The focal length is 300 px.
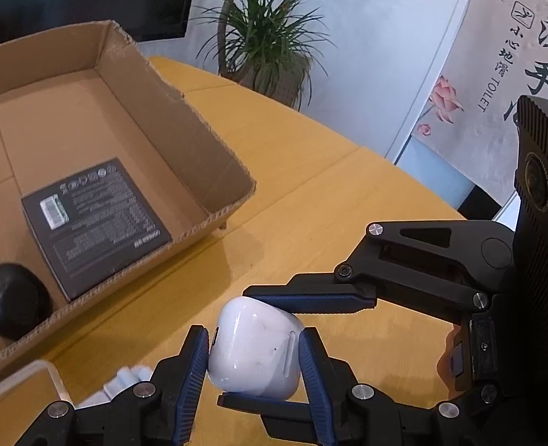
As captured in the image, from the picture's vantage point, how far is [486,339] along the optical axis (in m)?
0.08

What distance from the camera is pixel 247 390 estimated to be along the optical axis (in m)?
0.10

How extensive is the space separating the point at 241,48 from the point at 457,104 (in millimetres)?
1237

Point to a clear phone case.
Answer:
(5,418)

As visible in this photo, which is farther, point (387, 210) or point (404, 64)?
point (404, 64)

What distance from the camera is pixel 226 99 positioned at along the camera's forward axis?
0.64 meters

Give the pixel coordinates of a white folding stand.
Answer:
(125, 380)

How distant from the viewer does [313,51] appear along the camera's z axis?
1.58 m

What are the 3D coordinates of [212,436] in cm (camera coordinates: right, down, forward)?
(-4.3, 15.4, 17.1)

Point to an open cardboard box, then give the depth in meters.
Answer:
[173,95], 0.285 meters

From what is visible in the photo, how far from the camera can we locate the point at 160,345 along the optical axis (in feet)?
0.69

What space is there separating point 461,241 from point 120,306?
0.25 meters

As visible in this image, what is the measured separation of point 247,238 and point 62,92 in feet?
1.03

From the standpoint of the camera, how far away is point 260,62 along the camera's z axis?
129.3 cm

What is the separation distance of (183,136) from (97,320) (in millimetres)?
203

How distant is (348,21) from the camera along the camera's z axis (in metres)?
1.42

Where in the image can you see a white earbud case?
(256,358)

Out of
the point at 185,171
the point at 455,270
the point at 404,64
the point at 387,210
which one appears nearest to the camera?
the point at 455,270

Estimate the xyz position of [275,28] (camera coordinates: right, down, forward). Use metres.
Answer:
(0.027, -0.934, 1.196)

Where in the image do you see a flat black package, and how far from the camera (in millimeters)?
(96, 227), 203 millimeters

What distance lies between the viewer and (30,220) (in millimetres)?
172

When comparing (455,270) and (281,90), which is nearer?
(455,270)

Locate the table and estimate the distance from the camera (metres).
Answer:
[297,203], 0.405 metres
